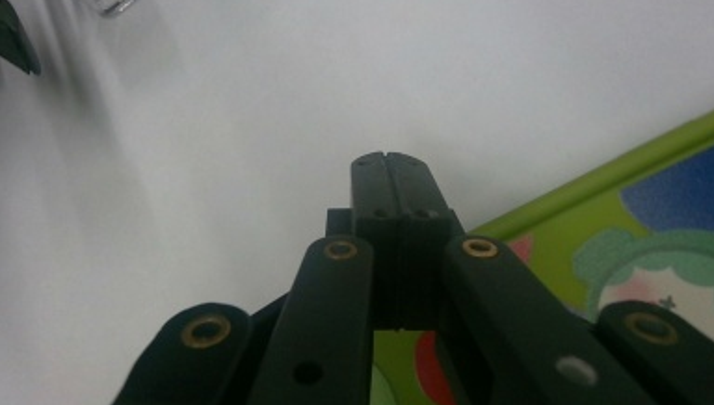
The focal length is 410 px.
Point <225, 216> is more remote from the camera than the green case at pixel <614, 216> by 0.033 metres.
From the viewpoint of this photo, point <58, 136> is 0.165 metres away.
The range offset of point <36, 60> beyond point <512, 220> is 0.030 metres.
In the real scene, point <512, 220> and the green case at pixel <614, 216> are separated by 0.024 metres, point to point.
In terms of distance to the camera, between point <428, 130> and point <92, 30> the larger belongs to point <92, 30>.
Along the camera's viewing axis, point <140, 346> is 0.130 metres out.
